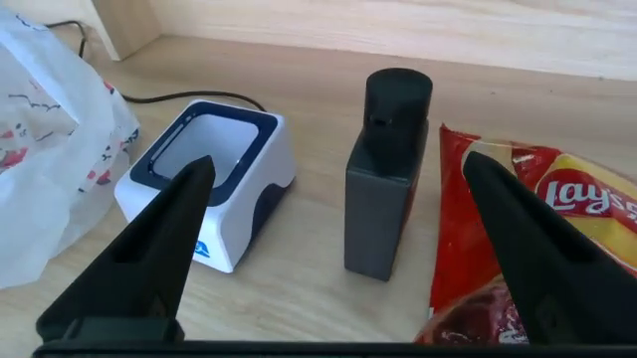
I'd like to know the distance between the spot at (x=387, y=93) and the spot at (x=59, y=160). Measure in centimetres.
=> 25.8 centimetres.
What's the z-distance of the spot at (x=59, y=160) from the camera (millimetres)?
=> 252 millimetres.
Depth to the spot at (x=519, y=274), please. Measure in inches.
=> 3.4 inches.
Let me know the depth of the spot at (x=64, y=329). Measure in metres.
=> 0.061 metres.
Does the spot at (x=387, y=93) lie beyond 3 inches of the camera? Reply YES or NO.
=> YES.
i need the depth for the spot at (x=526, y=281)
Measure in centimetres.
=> 8.4 centimetres.
